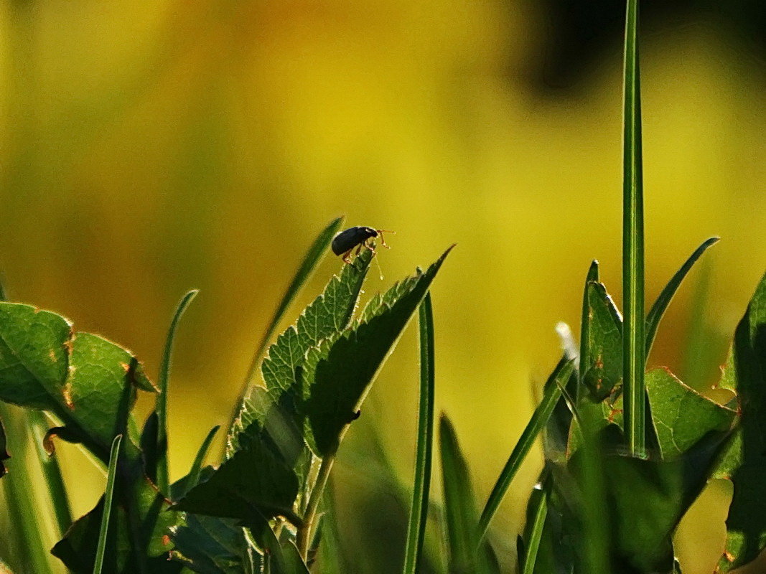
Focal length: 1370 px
Input: Length of the broad green leaf located at (293, 361)?
Output: 0.028 m
Input: Please compare the curved grass blade located at (164, 397) and the plant stem located at (313, 506) and say which is nearer to the camera.
Output: The plant stem
Input: please estimate depth for the broad green leaf located at (293, 361)
Output: 0.158 m
